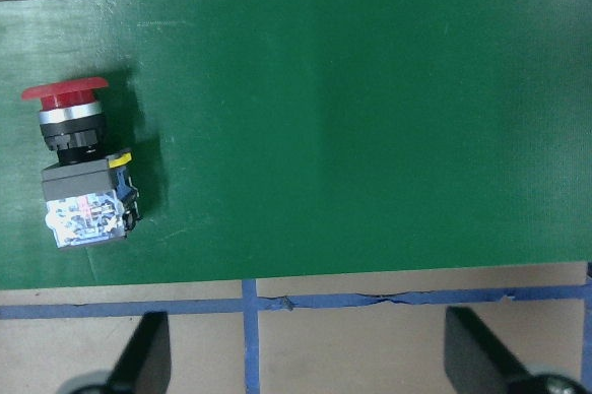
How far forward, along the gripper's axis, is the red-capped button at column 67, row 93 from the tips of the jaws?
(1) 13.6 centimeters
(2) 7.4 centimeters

(2)

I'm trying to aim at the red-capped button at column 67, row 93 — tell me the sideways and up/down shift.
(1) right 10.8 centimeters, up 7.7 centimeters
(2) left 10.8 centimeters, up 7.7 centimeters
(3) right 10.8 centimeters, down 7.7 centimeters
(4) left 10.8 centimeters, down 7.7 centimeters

(2)

